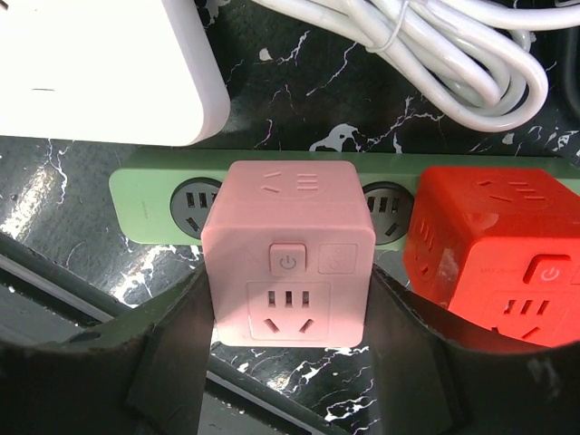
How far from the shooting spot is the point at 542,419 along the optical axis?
0.042 metres

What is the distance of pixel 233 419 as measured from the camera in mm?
332

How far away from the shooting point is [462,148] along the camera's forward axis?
0.193 m

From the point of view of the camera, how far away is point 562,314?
134 millimetres

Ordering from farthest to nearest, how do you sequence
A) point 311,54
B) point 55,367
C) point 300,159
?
1. point 300,159
2. point 311,54
3. point 55,367

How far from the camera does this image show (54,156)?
19.9 centimetres

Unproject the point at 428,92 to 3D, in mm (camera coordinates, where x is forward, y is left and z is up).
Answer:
(157, -60, 57)

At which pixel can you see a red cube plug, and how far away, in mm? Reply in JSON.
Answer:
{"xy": [493, 246], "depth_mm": 118}

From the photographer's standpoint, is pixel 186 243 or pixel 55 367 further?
pixel 186 243

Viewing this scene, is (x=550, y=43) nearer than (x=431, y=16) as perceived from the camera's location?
No

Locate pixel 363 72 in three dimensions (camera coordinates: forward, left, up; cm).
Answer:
(17.4, -3.5, 7.3)

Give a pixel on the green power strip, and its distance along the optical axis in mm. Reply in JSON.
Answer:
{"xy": [145, 195], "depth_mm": 179}

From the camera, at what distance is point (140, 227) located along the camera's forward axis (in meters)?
0.189

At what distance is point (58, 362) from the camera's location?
0.148 feet

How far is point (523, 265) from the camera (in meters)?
0.122

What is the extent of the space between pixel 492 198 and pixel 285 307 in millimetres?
92

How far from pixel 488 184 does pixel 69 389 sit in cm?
15.7

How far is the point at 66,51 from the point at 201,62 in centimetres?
5.1

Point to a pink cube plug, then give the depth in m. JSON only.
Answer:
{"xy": [288, 254], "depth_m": 0.119}

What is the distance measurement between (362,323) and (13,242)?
246 millimetres
